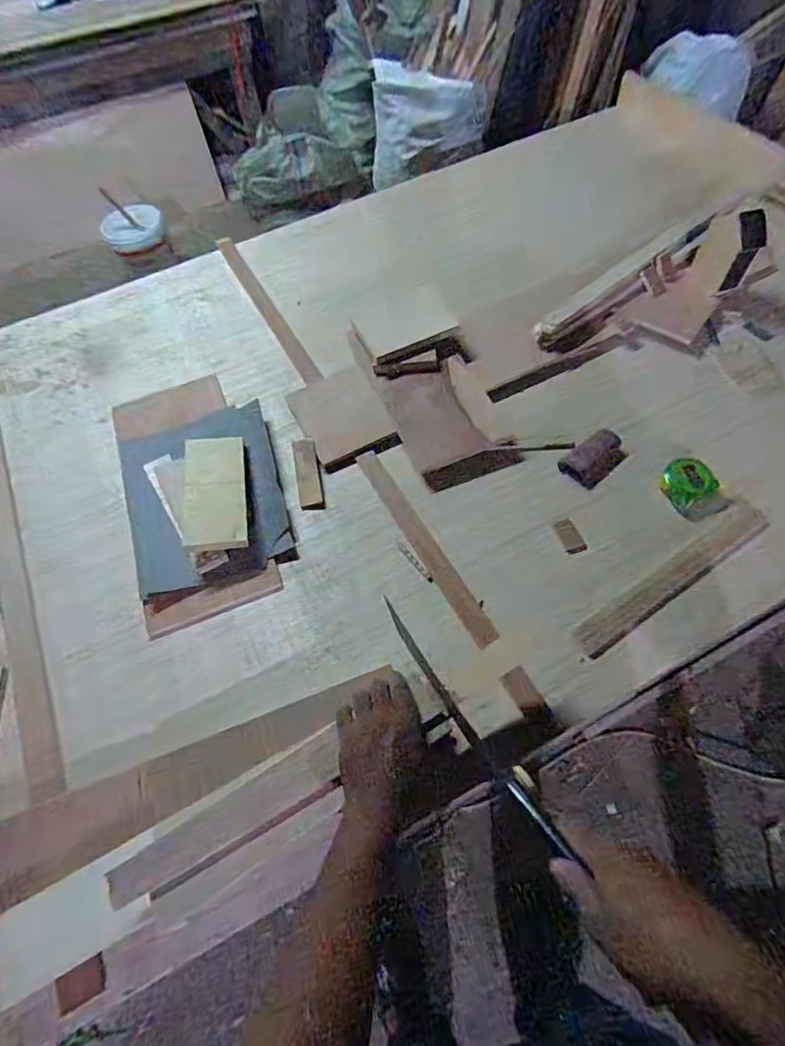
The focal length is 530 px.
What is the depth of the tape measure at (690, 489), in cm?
79.8
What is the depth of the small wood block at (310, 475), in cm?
85.3
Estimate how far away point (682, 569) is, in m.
0.731
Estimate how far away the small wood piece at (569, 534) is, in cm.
78.6
